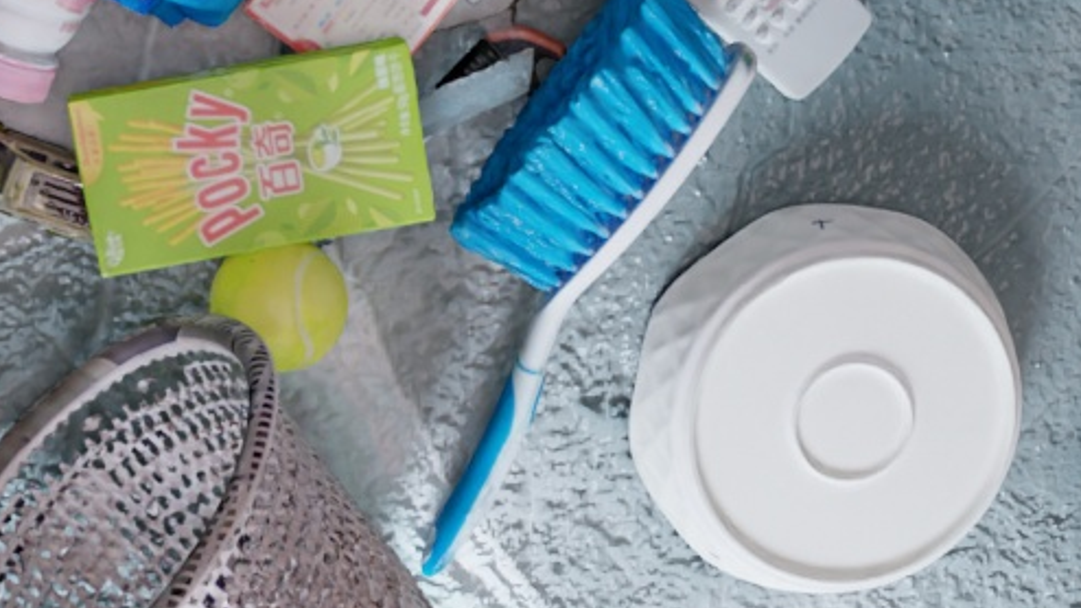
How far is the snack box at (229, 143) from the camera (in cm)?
91.4
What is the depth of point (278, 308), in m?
0.92
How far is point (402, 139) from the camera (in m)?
0.95
